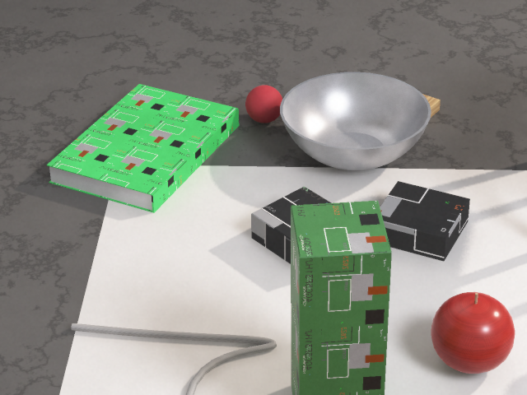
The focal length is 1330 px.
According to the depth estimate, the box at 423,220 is 4.2 feet from the camera.
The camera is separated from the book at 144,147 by 4.7 feet.
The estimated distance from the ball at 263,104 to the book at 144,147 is 0.5 feet.
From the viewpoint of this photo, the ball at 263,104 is 4.8 feet away.
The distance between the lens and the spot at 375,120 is 4.9 feet.
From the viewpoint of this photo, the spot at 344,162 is 4.5 feet away.
